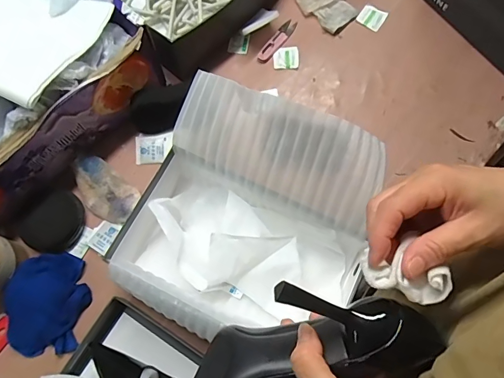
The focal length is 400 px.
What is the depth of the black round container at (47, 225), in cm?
59.3
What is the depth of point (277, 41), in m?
0.701
